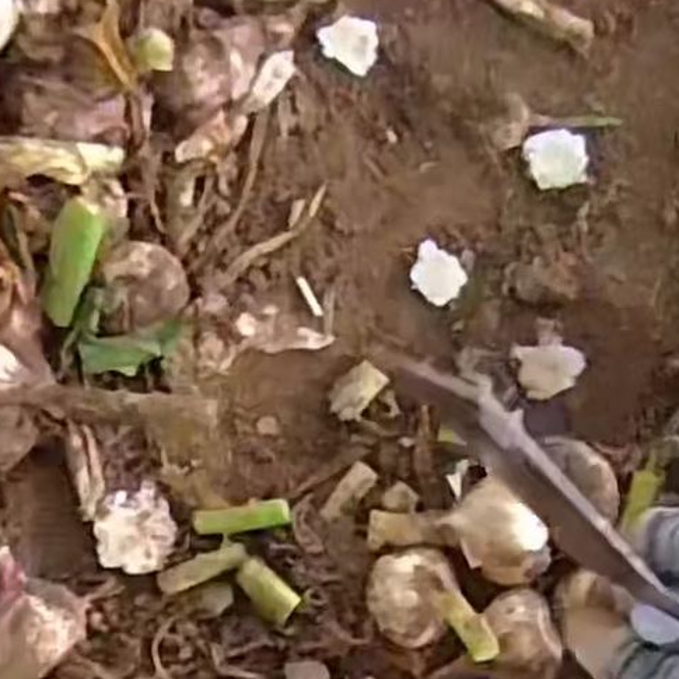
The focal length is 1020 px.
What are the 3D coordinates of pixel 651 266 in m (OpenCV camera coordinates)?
(0.164, -0.038, 0.533)

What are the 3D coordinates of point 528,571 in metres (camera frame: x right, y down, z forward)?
(0.090, 0.110, 0.474)

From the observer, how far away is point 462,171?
1.761ft

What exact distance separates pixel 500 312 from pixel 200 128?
0.177 metres

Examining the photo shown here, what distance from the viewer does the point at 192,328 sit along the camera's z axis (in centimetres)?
51.7

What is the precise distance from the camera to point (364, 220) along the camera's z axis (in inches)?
20.90

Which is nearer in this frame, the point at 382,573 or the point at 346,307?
the point at 382,573

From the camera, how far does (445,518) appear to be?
481 millimetres

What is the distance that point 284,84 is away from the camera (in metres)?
0.518

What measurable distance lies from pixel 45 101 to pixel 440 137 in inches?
7.79

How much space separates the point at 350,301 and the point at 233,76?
0.407 feet

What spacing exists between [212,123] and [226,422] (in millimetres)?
148

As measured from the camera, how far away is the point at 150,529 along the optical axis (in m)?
0.504

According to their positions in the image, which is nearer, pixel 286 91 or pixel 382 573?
pixel 382 573

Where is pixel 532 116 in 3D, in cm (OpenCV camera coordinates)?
(10.2, -11.7, 54.4)

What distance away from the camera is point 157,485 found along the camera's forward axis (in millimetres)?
513

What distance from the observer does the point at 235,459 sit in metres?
0.514

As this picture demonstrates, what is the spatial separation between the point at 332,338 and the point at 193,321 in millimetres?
71

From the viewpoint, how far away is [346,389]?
1.682ft

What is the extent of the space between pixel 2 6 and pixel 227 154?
0.135 metres
